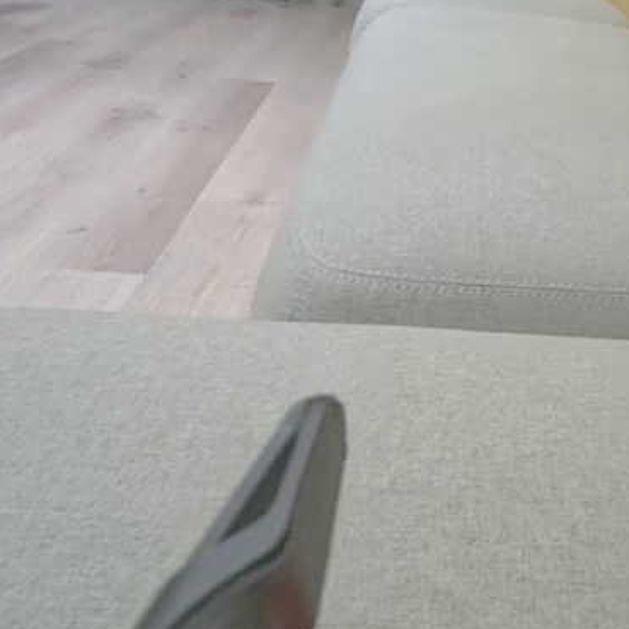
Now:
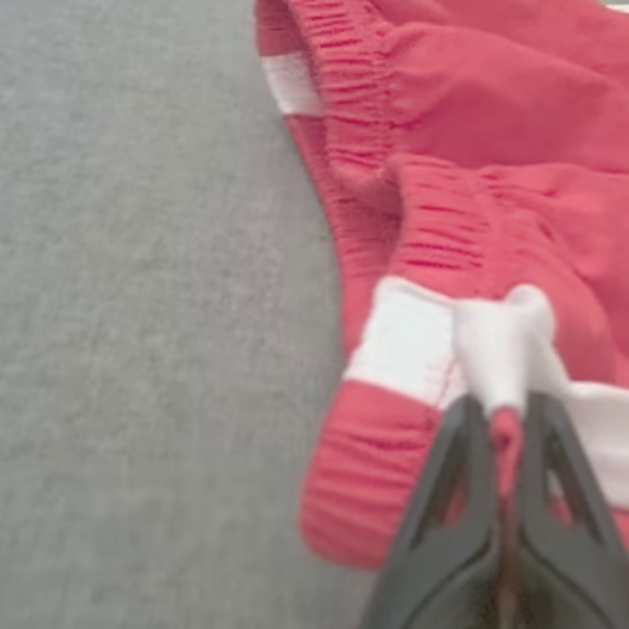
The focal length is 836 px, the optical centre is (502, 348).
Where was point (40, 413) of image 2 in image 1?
out of view
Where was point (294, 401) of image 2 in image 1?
out of view
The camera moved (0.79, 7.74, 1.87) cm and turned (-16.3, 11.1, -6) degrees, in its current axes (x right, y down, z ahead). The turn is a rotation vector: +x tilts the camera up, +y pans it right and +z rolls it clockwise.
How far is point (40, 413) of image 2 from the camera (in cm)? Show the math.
Match in image 1: out of view, so can't triangulate
Depth by eye ≈ 16.3 cm
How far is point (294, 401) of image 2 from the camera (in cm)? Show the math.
Match in image 1: out of view, so can't triangulate
Depth by eye ≈ 18.2 cm
